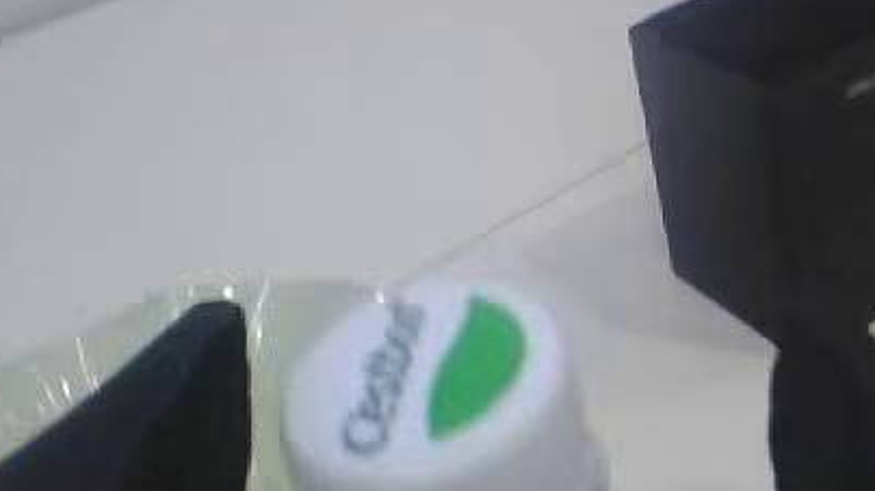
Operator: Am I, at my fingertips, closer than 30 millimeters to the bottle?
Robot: yes
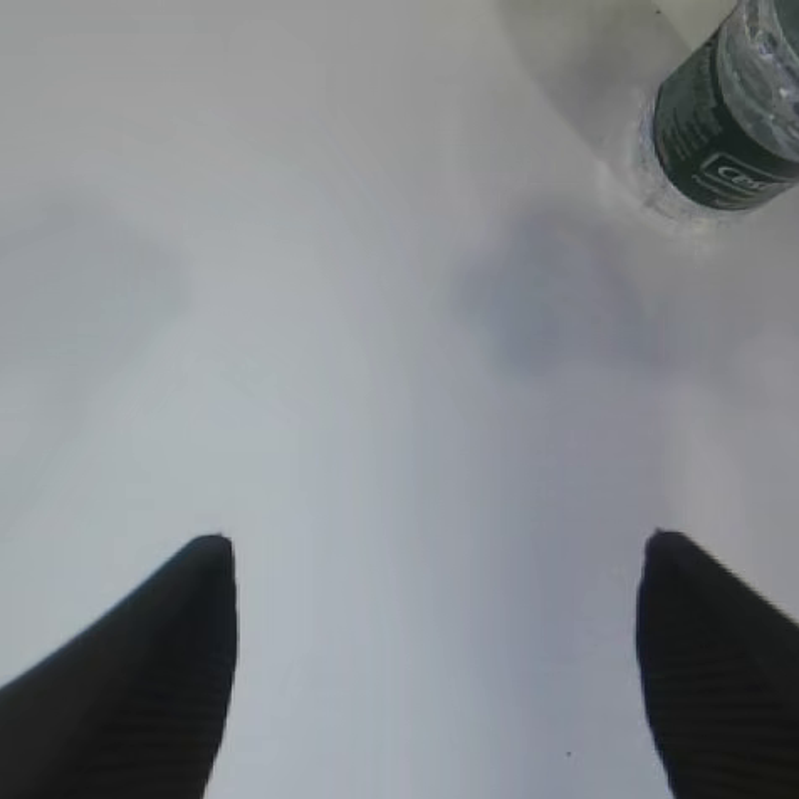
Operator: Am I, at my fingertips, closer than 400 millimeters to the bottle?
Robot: yes
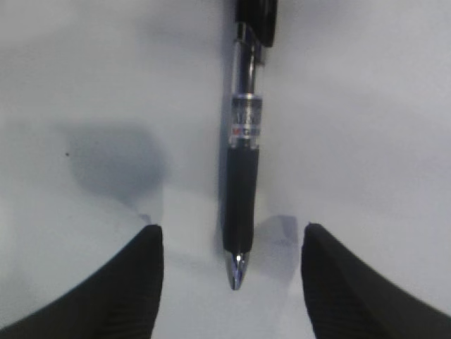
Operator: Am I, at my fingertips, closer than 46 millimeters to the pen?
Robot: no
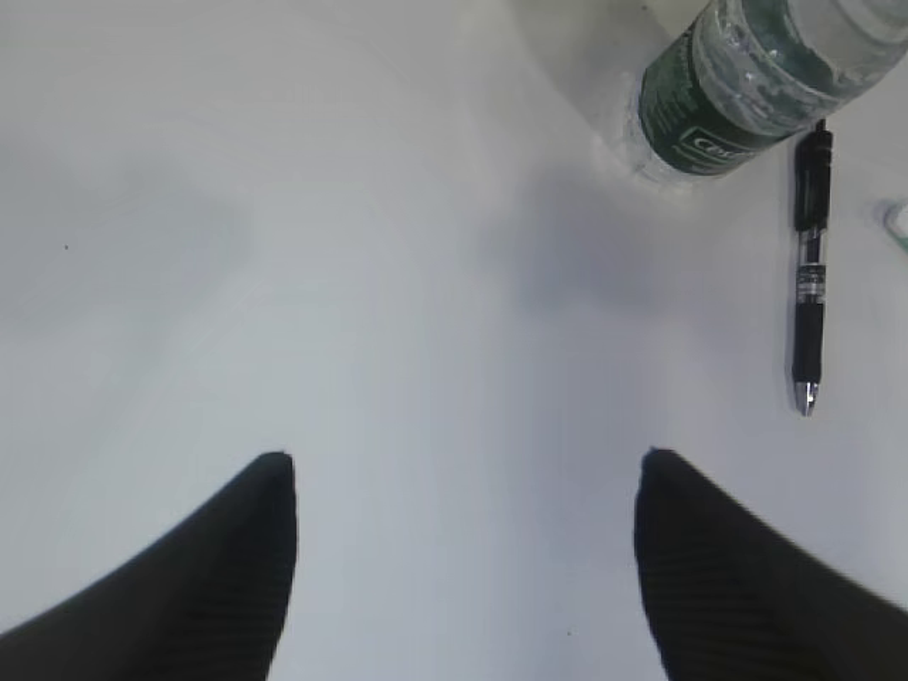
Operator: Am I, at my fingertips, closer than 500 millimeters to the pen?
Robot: yes
